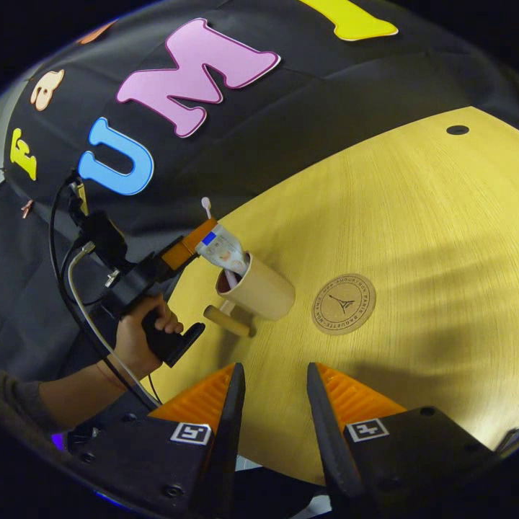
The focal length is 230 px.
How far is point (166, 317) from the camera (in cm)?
30.2
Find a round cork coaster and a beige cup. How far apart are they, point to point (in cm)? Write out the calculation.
Round cork coaster: pixel (344, 301), depth ≈ 28.1 cm
Beige cup: pixel (260, 294), depth ≈ 32.0 cm
Gap in the image plane ≈ 10.7 cm
Depth gap = 32.0 - 28.1 = 3.9 cm
Total distance = sqrt(gap in the image plane^2 + depth gap^2) = sqrt(10.7^2 + 3.9^2) = 11.4 cm
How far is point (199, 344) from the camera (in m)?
0.474
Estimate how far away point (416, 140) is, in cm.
34.3
